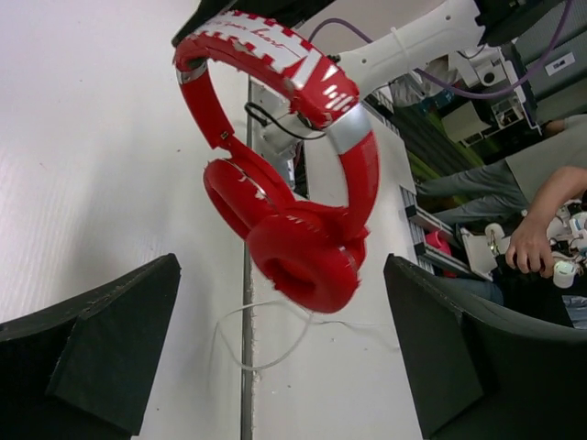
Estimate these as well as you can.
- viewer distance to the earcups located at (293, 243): 0.218 meters
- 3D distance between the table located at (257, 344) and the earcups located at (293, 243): 0.262 meters
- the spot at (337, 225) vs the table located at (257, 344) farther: the table located at (257, 344)
